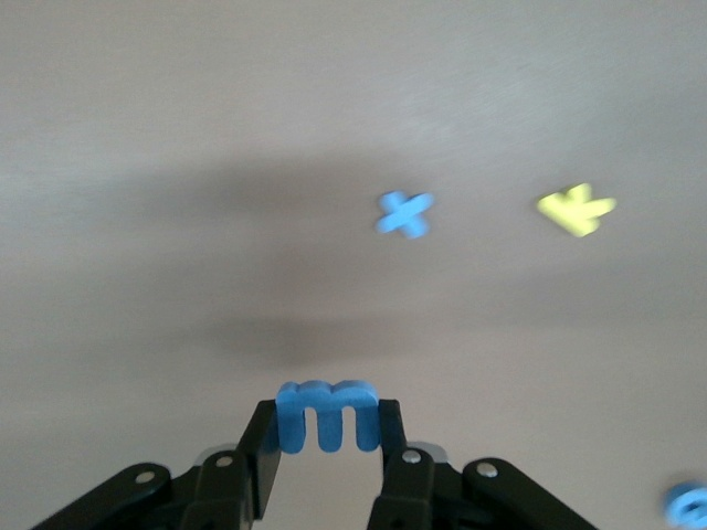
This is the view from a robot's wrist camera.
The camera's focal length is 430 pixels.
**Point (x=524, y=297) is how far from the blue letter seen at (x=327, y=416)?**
Roughly 16.0 centimetres

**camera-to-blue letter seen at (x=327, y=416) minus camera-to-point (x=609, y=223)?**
Roughly -9.9 centimetres

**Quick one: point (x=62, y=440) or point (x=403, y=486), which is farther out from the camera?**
Point (x=62, y=440)

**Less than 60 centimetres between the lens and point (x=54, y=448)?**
Yep

